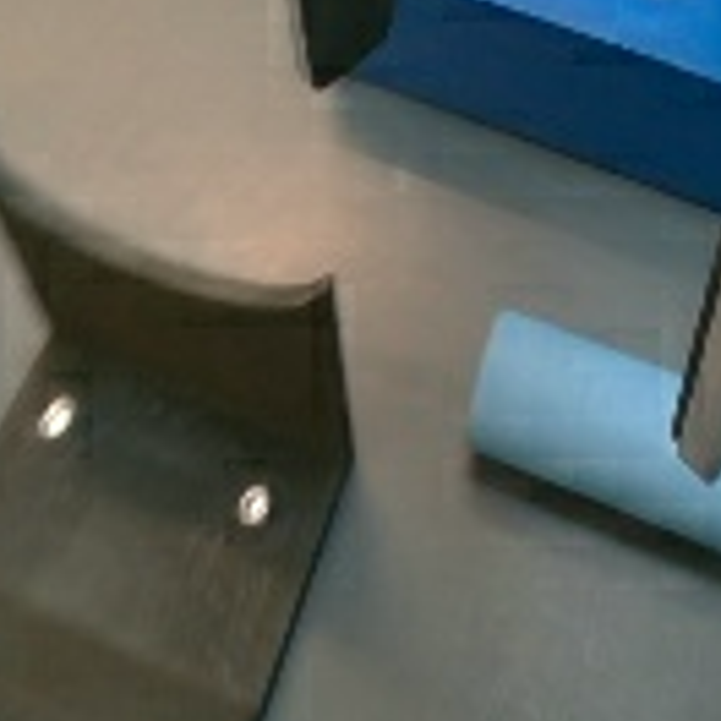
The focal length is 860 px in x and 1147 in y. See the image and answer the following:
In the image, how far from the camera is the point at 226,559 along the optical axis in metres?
0.285

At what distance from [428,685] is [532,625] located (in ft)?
0.120

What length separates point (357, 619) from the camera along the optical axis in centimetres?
27.9

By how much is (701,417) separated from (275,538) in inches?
7.25

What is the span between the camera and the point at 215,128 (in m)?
0.382

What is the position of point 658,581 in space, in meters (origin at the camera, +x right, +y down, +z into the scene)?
(0.099, 0.056, 0.274)

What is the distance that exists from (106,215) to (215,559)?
13.4 cm

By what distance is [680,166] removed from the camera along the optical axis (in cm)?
33.6

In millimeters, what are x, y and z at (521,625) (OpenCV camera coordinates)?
(53, 65, 273)

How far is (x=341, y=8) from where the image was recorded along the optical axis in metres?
0.155

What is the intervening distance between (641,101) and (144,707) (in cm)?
24.0

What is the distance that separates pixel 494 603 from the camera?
27.7 centimetres

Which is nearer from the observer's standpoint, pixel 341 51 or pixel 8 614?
pixel 341 51

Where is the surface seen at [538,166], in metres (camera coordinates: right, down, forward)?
(0.076, -0.062, 0.358)

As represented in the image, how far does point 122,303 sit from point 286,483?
2.74 inches

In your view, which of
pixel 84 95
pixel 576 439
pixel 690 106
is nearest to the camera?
pixel 576 439

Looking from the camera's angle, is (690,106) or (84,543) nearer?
(84,543)

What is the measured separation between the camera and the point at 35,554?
29.2 cm

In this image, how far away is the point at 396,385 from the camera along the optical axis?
31.7cm

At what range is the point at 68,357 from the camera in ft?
1.066

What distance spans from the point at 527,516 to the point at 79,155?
0.224 m

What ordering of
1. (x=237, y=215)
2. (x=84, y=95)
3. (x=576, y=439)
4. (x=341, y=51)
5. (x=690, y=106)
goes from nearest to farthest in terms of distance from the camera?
(x=341, y=51)
(x=576, y=439)
(x=690, y=106)
(x=237, y=215)
(x=84, y=95)
